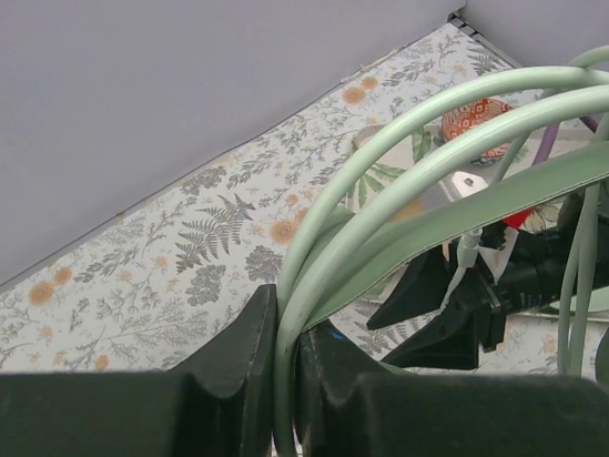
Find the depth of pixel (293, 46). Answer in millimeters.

692mm

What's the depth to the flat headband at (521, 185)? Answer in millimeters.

115mm

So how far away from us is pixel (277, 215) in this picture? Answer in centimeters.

68.1cm

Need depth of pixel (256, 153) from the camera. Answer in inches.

29.2in

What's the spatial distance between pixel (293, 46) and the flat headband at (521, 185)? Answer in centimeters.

64.4cm

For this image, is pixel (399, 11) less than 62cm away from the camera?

no

